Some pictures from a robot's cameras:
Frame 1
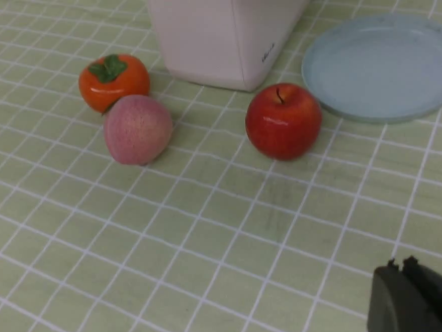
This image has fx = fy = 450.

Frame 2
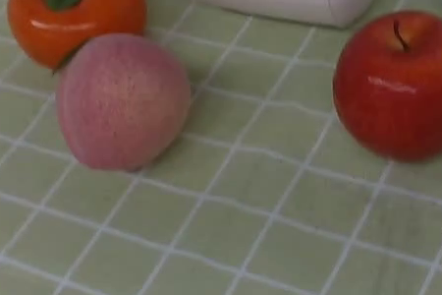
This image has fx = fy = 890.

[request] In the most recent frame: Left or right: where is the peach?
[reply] left
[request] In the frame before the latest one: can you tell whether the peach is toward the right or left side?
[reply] left
